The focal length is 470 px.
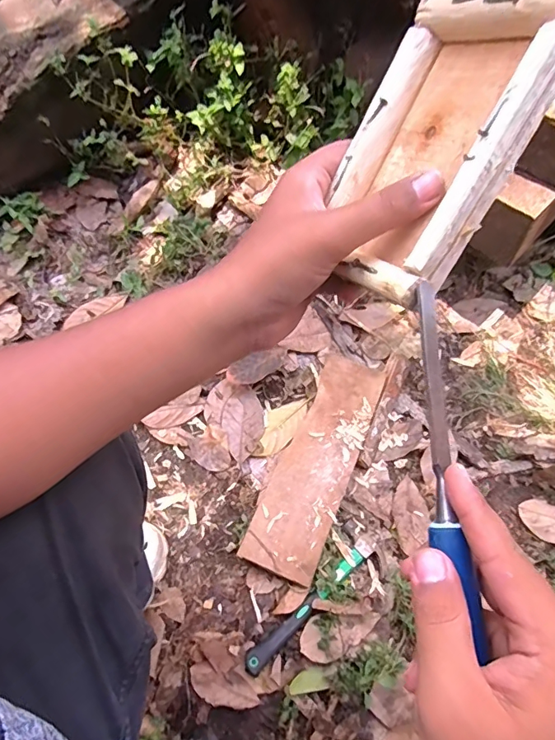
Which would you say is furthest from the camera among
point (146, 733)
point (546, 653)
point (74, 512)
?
point (146, 733)

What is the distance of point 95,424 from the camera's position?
11.11 inches

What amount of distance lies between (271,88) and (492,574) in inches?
41.15

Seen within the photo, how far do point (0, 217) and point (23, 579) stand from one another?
84.3 cm

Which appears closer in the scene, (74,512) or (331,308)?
(74,512)

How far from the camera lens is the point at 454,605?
19.3 centimetres

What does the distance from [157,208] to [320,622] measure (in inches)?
32.33

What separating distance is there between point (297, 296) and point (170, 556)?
0.565 meters

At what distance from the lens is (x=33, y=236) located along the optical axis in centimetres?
92.4

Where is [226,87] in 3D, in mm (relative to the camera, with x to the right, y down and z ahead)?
(-96, -511, 948)

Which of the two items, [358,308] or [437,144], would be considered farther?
[358,308]

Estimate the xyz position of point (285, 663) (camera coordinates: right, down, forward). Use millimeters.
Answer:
(11, 419, 616)

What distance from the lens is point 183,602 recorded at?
64.6cm

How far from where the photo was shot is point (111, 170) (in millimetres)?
1023

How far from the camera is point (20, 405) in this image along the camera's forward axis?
0.863ft

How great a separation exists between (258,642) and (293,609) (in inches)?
2.68

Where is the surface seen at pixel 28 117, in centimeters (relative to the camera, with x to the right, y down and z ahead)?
(-43.3, -42.7, 86.8)

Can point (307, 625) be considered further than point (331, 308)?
No

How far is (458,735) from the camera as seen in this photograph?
16.4cm

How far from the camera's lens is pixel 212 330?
0.901 ft

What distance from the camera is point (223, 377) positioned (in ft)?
2.809

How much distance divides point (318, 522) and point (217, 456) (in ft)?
0.651

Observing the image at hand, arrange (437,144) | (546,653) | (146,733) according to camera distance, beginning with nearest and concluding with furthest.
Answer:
1. (546,653)
2. (437,144)
3. (146,733)
